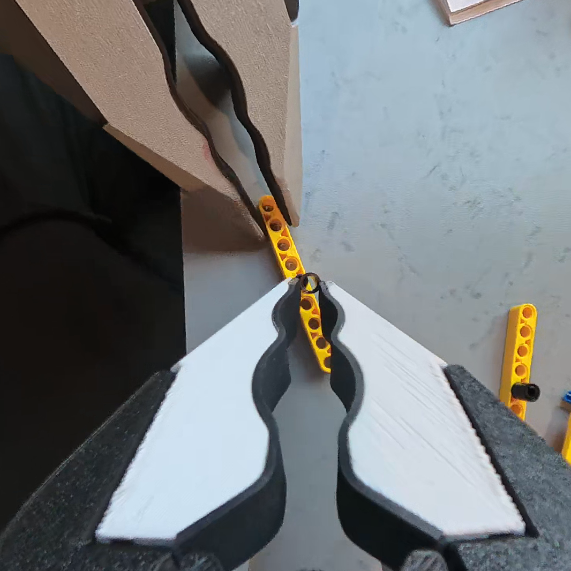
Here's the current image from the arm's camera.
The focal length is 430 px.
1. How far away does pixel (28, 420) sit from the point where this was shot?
22.9 centimeters
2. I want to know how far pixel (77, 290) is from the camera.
25.5 centimeters
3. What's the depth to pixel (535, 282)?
18.1 centimeters
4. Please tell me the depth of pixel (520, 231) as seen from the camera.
18.4 centimeters
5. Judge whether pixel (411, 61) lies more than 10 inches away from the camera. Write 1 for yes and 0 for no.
0
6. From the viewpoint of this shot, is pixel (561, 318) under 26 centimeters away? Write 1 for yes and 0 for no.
1
